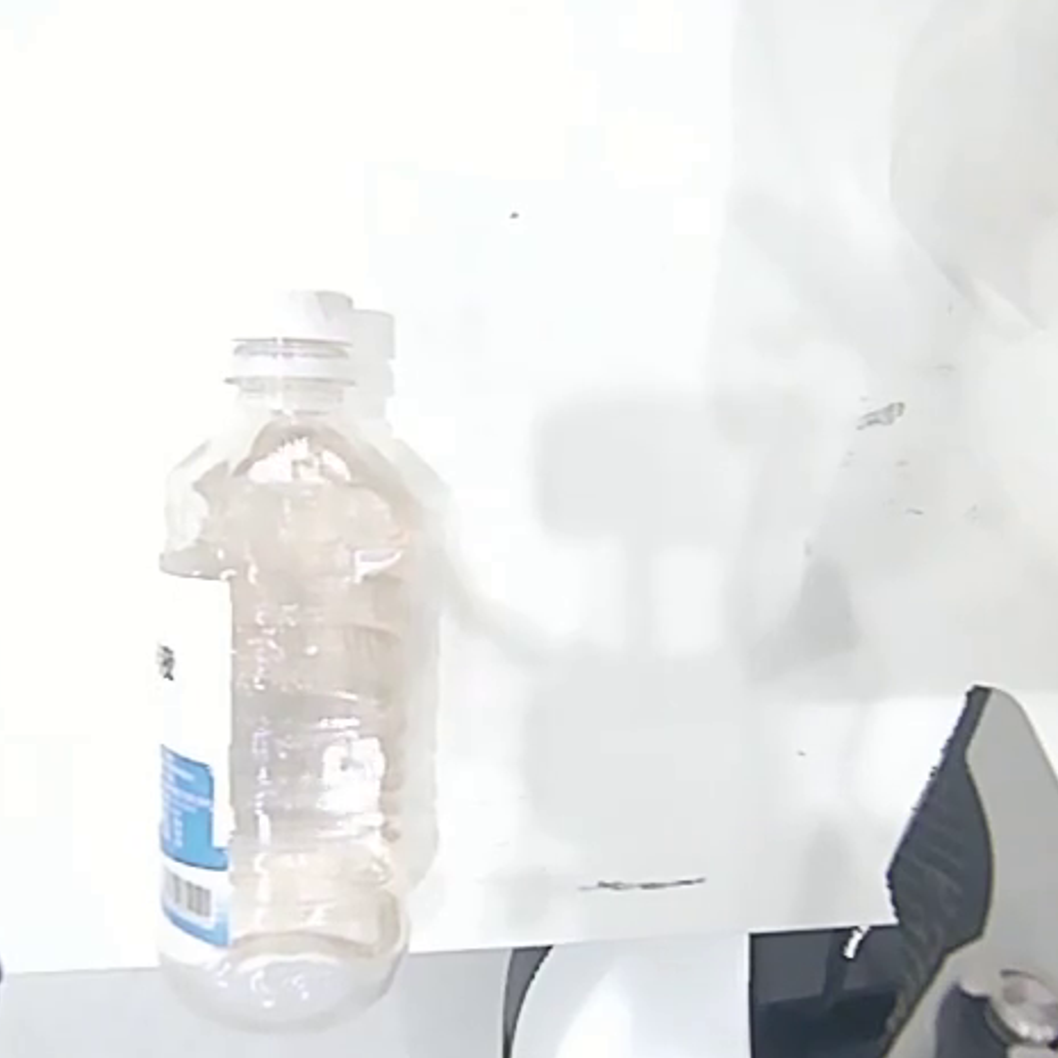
est. length of the bottle at (299,522): 0.189m
